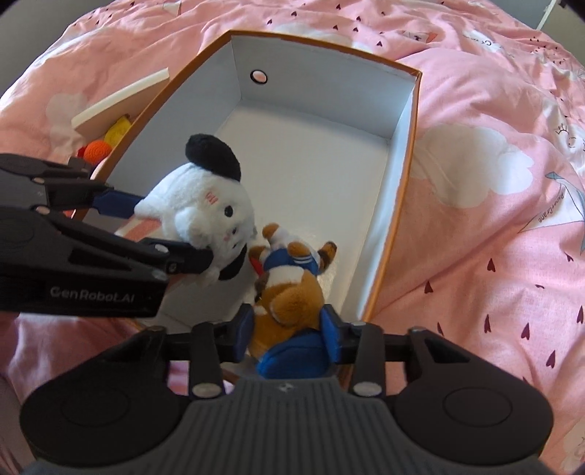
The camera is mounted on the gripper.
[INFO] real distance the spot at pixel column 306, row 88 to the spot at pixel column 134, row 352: 0.320 metres
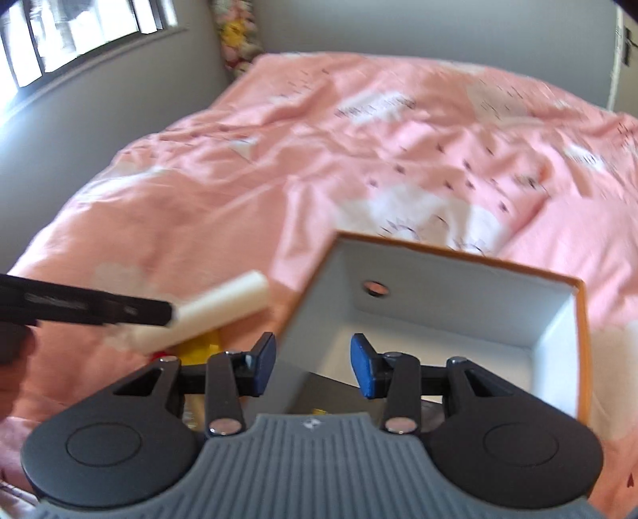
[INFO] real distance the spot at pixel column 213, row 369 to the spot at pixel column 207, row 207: 0.374 metres
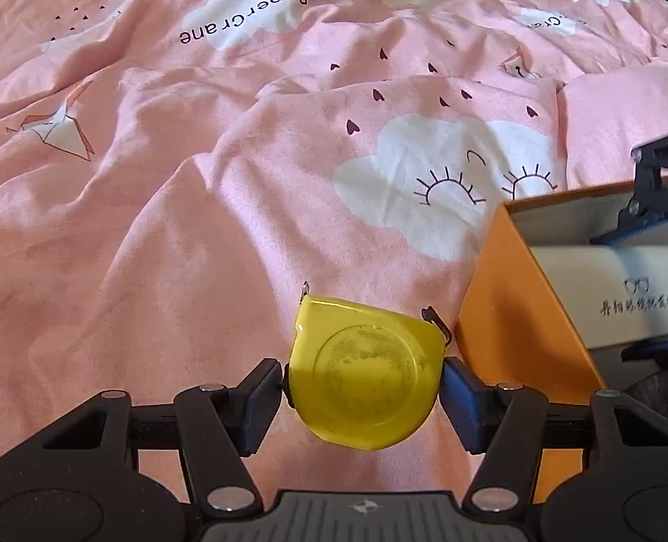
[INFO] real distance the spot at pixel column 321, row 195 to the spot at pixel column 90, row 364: 0.187 metres
